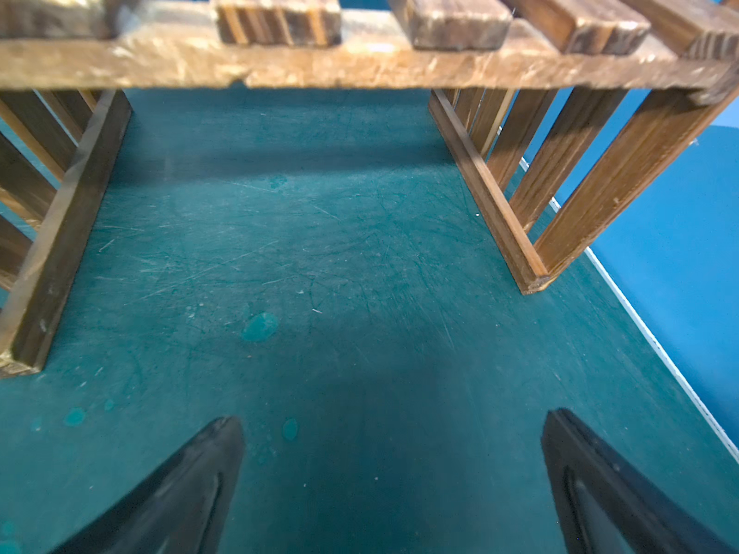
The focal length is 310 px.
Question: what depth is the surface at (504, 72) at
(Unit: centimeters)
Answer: 8.7cm.

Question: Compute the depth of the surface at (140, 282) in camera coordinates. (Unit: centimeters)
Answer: 19.1cm.

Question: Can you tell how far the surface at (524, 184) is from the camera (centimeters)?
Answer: 20.8cm.

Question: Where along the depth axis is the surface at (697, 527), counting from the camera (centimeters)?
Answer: 6.0cm.

